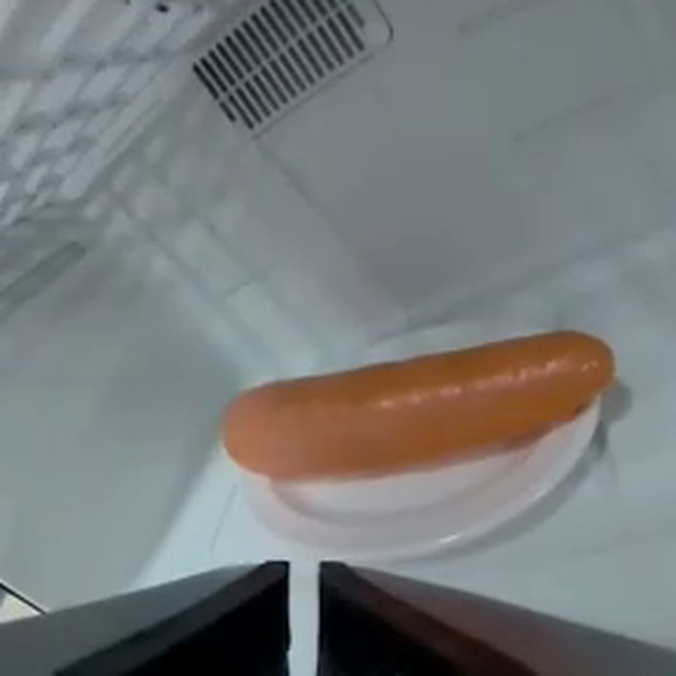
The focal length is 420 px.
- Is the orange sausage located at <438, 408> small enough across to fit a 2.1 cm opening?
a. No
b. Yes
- a. No
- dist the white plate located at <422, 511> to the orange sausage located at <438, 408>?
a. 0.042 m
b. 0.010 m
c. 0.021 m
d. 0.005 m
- a. 0.042 m
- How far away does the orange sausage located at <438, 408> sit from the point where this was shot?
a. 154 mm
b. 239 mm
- a. 154 mm
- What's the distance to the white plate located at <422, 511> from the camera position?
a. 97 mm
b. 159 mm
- b. 159 mm
